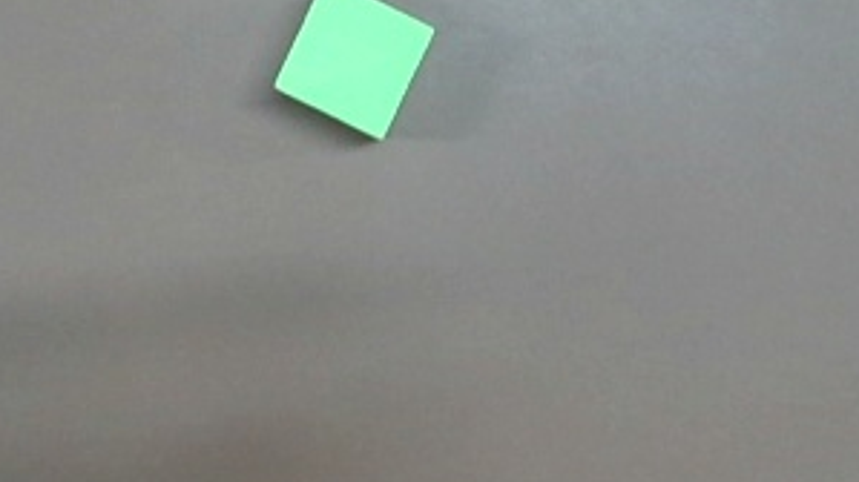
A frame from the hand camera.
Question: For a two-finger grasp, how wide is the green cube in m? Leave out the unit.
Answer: 0.059

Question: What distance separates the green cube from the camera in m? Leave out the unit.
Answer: 0.550

